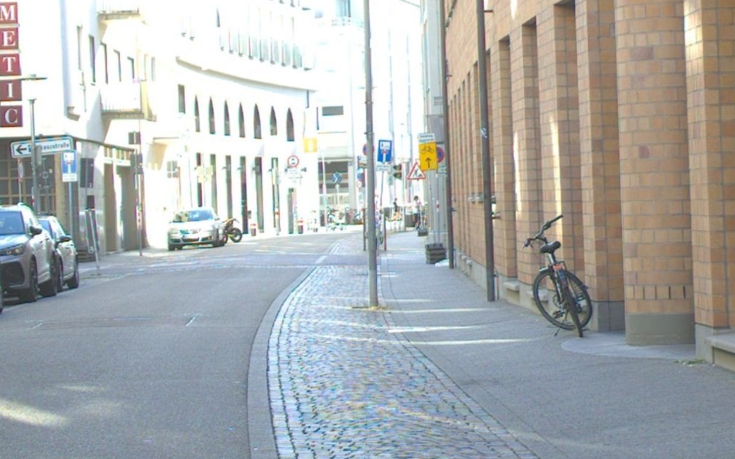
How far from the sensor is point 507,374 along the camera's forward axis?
66.3ft

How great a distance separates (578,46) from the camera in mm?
26765

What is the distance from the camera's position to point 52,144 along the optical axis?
57.4 metres

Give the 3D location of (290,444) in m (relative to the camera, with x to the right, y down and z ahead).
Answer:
(-0.47, 1.32, 15.19)

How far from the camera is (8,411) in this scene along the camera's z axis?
1756 centimetres

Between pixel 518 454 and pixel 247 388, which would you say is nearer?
pixel 518 454

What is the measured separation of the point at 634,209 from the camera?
24.5m

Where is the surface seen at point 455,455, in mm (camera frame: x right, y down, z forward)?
(517, 1316, 14403)

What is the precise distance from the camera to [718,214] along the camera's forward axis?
1971 centimetres

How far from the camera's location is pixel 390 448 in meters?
14.9

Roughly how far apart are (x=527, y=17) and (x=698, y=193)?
1028 centimetres

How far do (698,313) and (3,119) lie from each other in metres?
37.6

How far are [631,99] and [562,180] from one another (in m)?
5.31

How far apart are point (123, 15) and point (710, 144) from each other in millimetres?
57294

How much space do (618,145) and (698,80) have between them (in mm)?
2800

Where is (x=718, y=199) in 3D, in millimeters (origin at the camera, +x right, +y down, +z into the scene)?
(2832, -239, 19784)

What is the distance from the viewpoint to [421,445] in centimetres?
1508

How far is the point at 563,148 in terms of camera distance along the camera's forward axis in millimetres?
29744

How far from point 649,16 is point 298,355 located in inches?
186
